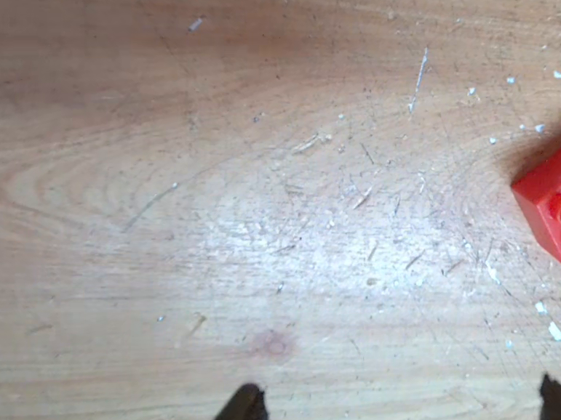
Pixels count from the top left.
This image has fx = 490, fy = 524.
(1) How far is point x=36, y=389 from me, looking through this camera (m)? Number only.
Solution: 0.189
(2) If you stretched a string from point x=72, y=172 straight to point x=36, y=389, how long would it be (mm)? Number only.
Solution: 70
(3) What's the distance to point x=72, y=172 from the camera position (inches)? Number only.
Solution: 6.5
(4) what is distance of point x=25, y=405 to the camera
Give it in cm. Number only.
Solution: 19.1
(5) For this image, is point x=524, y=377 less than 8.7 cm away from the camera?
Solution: No
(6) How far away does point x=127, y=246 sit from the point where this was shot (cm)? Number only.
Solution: 17.4
